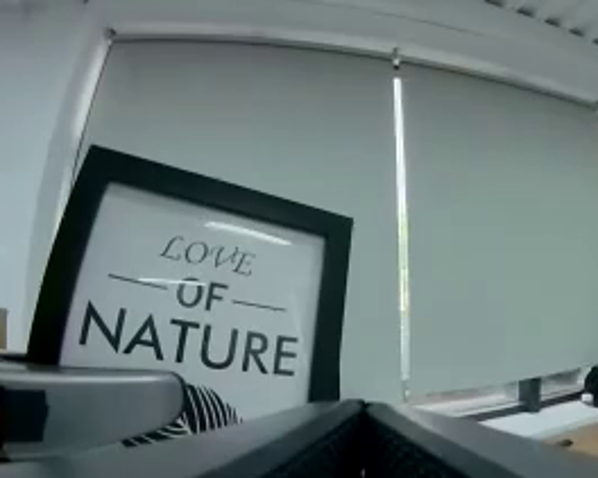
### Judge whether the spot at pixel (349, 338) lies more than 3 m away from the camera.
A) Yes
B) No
B

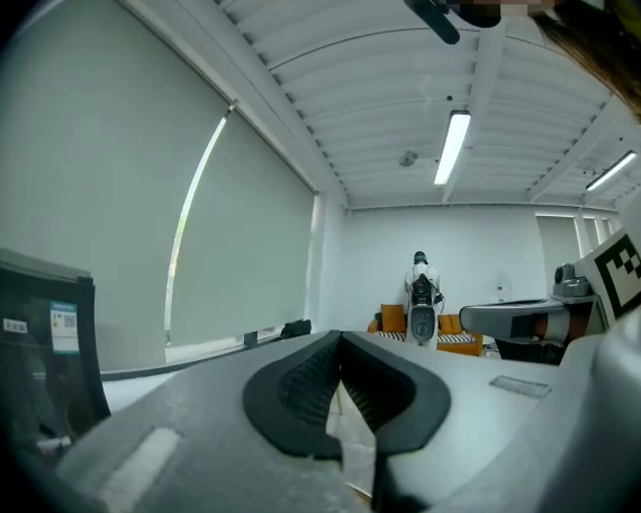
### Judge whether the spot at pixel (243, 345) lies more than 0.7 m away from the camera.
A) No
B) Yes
B

